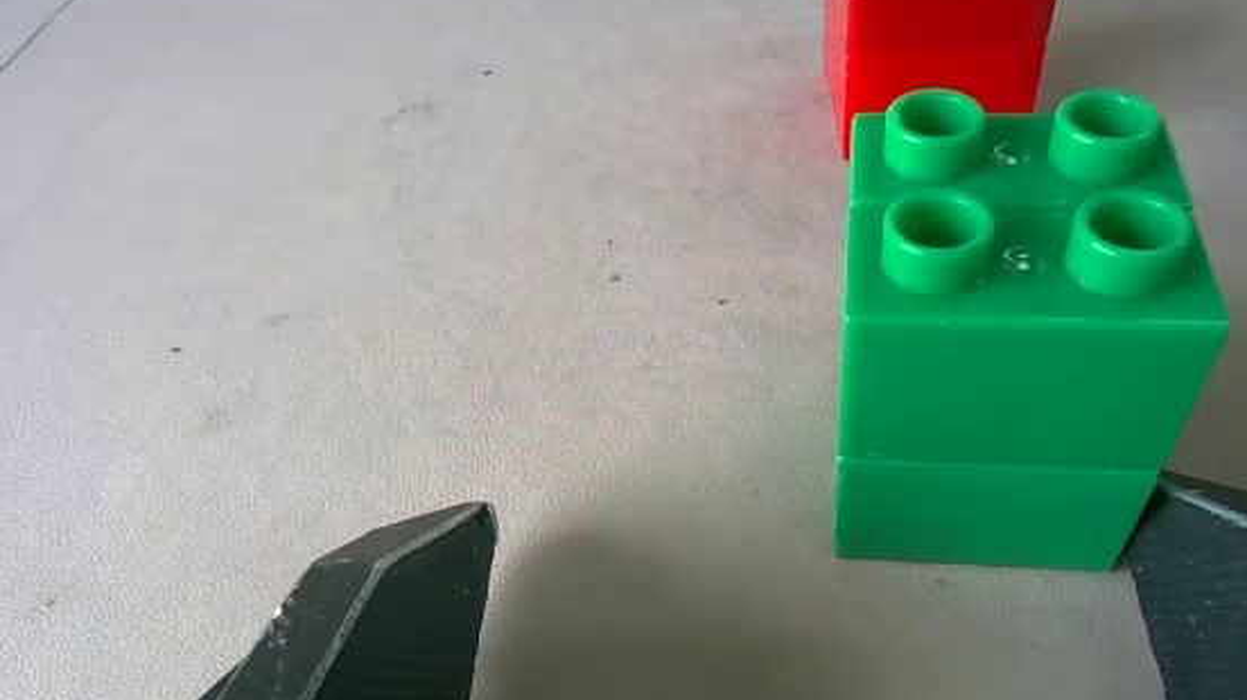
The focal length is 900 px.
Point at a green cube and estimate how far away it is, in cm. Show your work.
Position in the image: (952, 513)
Edge pixels: (835, 509), (1136, 521)
Span in pixels = √((1136 − 835)² + (521 − 509)²) = 301 px
Actual span ≈ 3.0 cm
Distance from the camera = focal length × actual span ÷ span in pixels = 900 × 3.0 ÷ 301 = 9.0 cm
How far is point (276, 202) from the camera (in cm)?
15.2
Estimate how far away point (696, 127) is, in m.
0.15
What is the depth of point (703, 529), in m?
0.11
